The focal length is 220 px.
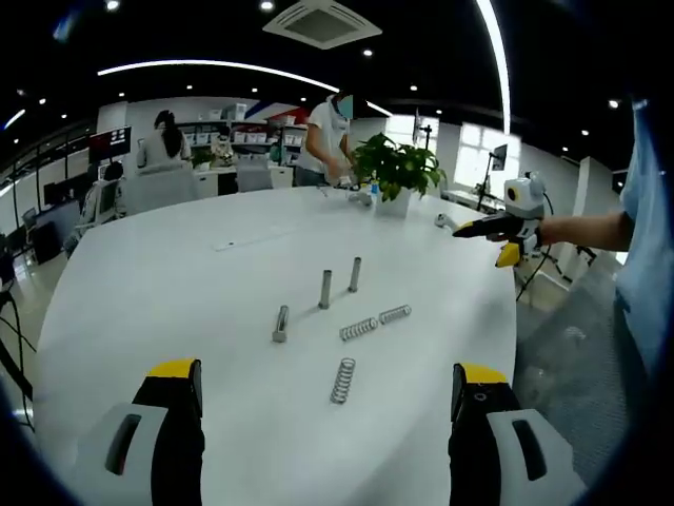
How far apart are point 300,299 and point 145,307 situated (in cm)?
25.3

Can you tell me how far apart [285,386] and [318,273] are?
0.234 m

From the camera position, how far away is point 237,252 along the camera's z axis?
0.447 meters

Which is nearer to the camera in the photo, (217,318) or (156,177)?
(217,318)

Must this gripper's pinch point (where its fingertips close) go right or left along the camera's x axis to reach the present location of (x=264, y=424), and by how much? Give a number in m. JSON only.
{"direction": "left", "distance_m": 0.063}

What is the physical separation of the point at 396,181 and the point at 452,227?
0.289 metres

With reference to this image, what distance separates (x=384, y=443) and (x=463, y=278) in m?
0.408

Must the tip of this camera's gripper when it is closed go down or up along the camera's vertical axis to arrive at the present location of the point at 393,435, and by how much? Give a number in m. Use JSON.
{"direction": "down", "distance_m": 0.100}

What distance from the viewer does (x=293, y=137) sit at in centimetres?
524.4

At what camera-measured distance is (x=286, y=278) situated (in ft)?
1.234

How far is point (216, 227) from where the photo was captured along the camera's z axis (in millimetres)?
574

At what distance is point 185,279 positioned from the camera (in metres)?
0.332

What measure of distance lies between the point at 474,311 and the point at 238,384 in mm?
379

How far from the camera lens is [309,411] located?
173mm

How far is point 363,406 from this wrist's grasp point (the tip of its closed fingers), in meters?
0.109

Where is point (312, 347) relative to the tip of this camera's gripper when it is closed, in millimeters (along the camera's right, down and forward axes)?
(-27, 42, 132)

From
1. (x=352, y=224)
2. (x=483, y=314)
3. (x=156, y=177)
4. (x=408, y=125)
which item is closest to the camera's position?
(x=483, y=314)

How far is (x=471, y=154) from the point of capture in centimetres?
410.7

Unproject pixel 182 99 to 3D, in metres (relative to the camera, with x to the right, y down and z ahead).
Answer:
(-3.657, -3.966, 3.414)

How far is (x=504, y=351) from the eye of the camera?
242 millimetres

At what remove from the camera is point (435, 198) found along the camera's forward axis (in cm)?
165.0

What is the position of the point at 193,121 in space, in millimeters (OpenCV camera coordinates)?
(-3365, -3390, 3826)

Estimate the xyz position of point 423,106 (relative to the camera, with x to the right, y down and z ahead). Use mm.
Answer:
(2325, -3906, 4281)

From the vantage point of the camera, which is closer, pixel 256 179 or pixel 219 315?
pixel 219 315

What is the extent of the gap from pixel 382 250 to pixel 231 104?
6.143m

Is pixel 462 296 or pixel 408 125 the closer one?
pixel 462 296

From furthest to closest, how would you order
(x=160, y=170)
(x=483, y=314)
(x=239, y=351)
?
1. (x=160, y=170)
2. (x=483, y=314)
3. (x=239, y=351)
